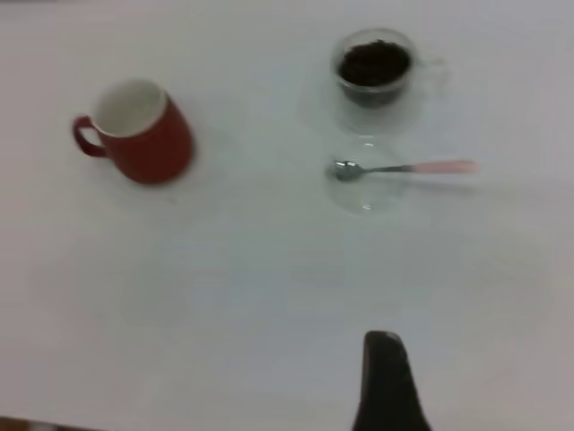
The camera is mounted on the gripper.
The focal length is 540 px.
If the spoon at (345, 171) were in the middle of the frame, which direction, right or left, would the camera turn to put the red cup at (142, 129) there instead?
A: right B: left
B
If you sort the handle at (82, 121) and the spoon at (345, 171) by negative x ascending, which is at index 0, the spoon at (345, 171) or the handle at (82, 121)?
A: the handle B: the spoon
B
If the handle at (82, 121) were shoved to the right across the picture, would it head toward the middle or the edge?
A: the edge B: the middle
B
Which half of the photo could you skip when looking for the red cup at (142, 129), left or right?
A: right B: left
A
